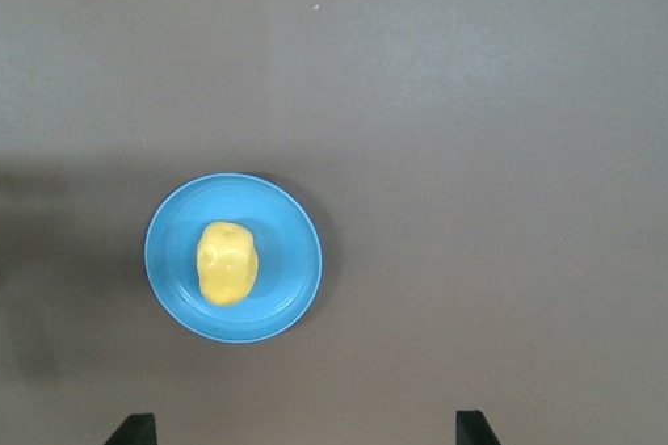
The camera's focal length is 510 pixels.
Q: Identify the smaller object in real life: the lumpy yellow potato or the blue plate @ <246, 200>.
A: lumpy yellow potato
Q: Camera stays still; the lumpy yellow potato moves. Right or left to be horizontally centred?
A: right
